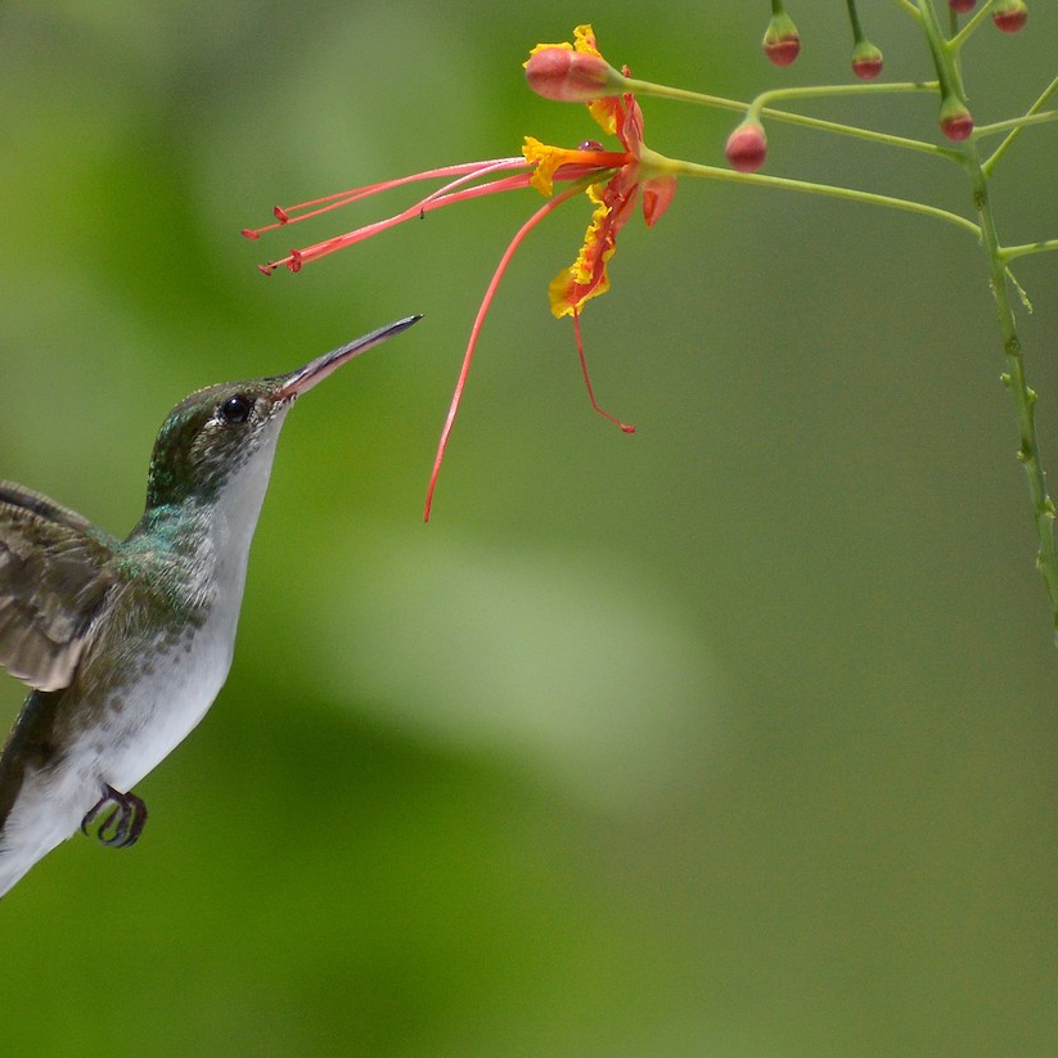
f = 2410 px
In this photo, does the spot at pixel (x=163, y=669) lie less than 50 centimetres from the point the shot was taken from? yes
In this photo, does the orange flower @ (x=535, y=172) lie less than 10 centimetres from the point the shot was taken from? no
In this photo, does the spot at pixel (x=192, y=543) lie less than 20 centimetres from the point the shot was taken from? no
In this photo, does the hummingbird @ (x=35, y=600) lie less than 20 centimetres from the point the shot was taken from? no
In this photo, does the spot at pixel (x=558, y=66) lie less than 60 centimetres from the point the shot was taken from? yes
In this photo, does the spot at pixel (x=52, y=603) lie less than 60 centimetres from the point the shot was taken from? yes
